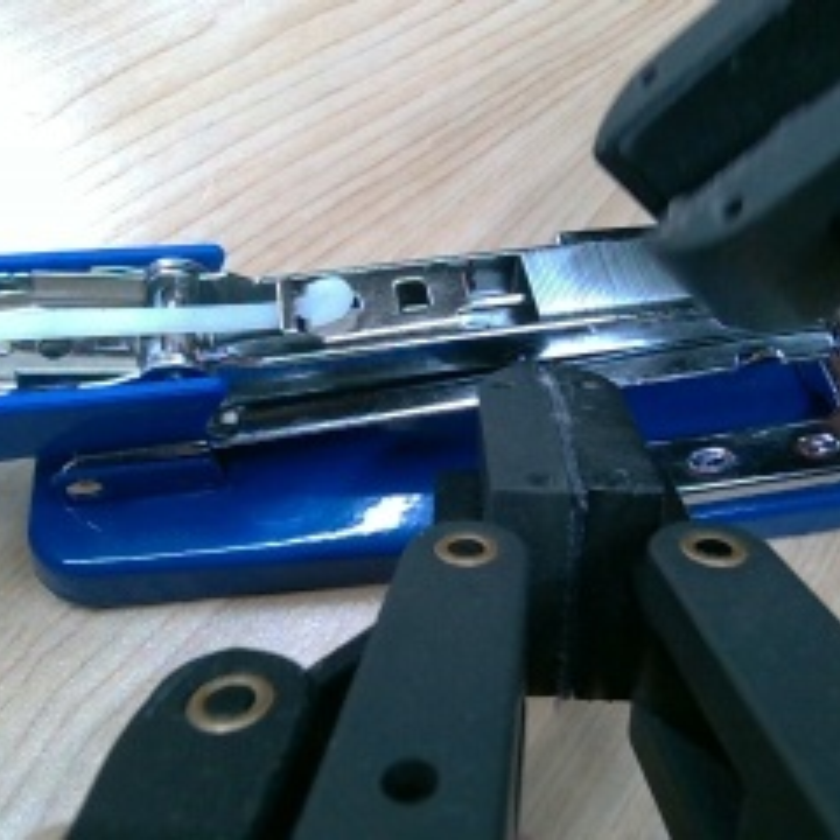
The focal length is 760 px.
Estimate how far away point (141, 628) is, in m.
0.11
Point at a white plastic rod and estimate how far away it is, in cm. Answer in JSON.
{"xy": [26, 323], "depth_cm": 9.4}
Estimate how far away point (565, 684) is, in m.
0.07
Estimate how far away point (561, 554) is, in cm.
6.3
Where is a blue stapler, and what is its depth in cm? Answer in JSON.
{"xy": [236, 411], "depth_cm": 10.1}
